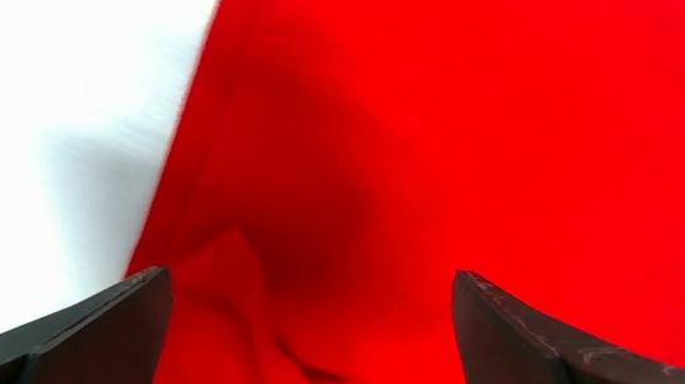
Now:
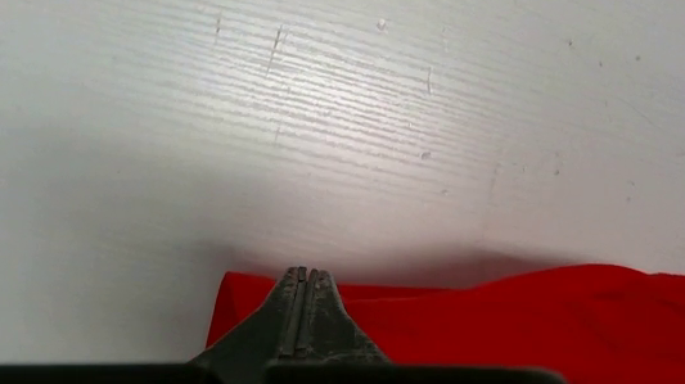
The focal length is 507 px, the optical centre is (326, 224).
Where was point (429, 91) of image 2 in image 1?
out of view
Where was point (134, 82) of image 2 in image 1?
out of view
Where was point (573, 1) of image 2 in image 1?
out of view
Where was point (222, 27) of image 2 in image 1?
out of view
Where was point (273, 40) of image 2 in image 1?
out of view
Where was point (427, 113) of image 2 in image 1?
out of view
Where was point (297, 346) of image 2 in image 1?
on the gripper
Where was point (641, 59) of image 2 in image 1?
out of view
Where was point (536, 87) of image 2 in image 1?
out of view
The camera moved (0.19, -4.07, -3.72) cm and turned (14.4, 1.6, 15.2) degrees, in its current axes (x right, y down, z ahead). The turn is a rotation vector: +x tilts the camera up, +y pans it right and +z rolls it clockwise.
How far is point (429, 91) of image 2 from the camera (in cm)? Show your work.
In image 1: out of view, so can't triangulate
Depth by eye: about 22.8 cm
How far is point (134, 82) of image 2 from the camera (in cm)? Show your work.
In image 1: out of view, so can't triangulate
Depth by eye: about 20.8 cm
